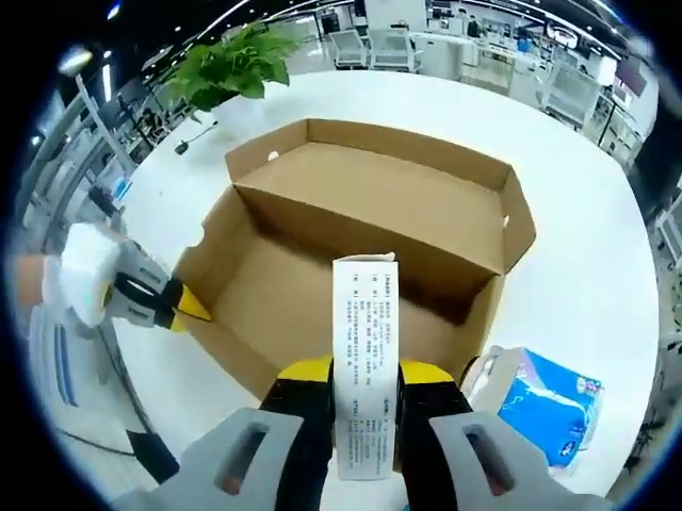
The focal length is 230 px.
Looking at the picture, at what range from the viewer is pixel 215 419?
0.610ft

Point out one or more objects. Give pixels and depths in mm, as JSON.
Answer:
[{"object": "open shoe box", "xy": [286, 282], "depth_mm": 260}, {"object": "white carton", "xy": [362, 362], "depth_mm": 87}]

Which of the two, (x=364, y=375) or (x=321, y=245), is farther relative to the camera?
(x=321, y=245)

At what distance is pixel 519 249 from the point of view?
130 millimetres

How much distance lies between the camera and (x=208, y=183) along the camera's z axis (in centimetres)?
41.7

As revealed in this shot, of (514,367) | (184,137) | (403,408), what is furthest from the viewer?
(184,137)

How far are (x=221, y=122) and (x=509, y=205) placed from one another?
0.69 metres

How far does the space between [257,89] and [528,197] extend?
61.7cm

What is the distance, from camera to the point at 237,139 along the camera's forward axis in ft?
1.65

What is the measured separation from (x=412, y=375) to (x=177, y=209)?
1.893 feet

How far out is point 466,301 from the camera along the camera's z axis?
0.20 m

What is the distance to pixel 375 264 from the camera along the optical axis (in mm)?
92

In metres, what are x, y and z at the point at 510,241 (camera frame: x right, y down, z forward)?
(0.126, -0.016, 0.153)

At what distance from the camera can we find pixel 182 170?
0.50 m

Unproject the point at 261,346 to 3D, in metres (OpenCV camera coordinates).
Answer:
(-0.108, 0.098, 0.226)

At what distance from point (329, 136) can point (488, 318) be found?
0.30 meters

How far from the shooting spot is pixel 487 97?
471mm

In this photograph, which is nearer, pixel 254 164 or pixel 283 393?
pixel 283 393
